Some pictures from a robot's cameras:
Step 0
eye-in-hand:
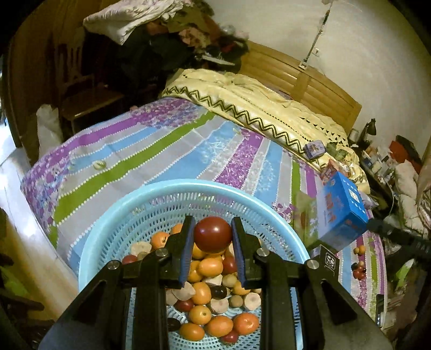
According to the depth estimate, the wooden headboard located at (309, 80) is 1.298 m from the camera.
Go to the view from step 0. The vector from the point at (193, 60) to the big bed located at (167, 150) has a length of 1.122 m.
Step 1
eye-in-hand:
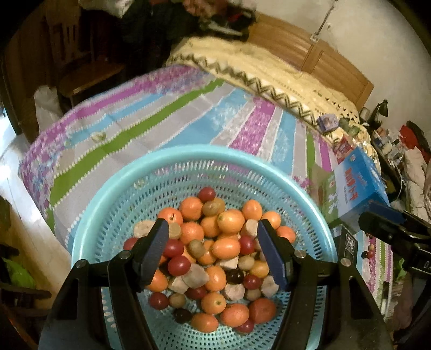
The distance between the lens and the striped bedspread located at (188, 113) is 0.445 m.
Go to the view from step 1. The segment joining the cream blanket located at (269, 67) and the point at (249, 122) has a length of 0.646 m.
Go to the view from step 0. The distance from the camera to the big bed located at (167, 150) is 0.480 m.
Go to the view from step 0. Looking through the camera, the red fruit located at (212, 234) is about 0.107 m away.
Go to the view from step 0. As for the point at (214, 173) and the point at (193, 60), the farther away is the point at (193, 60).
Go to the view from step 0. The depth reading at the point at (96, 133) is 0.438 m.
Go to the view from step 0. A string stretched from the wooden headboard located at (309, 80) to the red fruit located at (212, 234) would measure 1.881 m.
